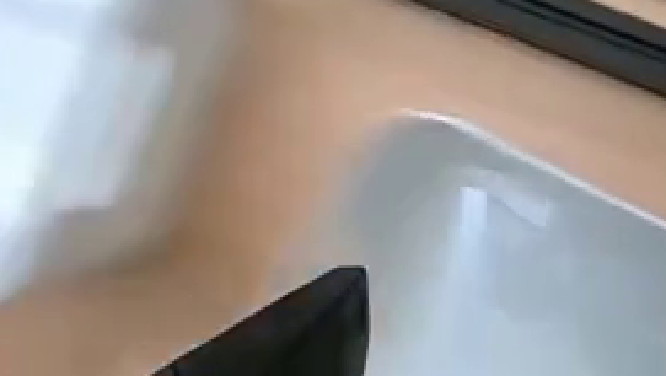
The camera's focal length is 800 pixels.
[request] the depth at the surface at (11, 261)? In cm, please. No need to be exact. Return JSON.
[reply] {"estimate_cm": 26}
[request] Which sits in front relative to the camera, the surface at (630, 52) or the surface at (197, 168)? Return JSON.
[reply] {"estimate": "surface at (630, 52)"}
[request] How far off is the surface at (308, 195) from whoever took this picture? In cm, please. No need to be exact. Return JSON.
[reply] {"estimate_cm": 31}
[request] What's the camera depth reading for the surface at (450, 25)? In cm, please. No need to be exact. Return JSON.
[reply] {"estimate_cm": 30}
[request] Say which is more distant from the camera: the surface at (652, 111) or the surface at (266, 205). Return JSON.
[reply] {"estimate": "surface at (266, 205)"}
